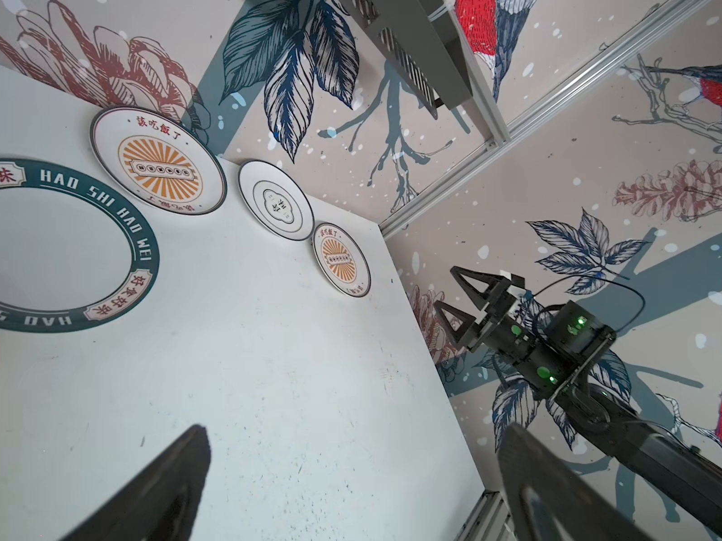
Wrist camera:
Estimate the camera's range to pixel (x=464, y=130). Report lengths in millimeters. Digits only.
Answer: 767
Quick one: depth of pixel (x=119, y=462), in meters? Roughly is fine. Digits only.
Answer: 0.27
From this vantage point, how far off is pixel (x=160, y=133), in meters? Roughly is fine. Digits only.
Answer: 0.46
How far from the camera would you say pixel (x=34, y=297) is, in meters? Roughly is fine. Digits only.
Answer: 0.27
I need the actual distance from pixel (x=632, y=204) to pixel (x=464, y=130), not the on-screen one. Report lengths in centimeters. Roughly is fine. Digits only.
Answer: 39
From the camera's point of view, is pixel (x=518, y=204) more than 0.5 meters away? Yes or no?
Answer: Yes.
